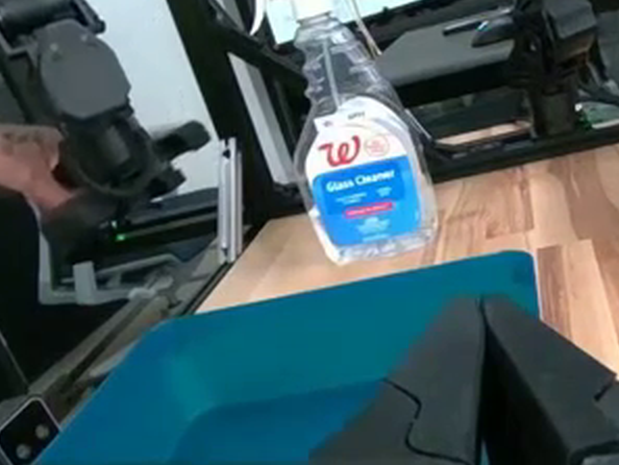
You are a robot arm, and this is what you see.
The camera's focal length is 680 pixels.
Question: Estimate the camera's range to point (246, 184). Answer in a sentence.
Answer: The camera is separated from point (246, 184) by 848 millimeters.

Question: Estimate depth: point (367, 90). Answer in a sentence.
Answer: In this image, the depth of point (367, 90) is roughly 595 millimeters.

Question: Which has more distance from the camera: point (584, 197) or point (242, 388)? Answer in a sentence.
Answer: From the camera's viewpoint, the farther of point (242, 388) and point (584, 197) is point (584, 197).

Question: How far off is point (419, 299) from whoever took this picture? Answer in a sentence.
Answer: The z-distance from the camera to point (419, 299) is 413 millimeters.

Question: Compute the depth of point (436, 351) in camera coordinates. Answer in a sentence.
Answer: From where the picture was taken, point (436, 351) is about 82 millimeters away.

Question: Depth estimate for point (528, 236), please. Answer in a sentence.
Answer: The distance from the camera to point (528, 236) is 563 millimeters.

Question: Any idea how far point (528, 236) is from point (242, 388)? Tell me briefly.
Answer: Straight-line distance, point (528, 236) to point (242, 388): 269 millimeters.

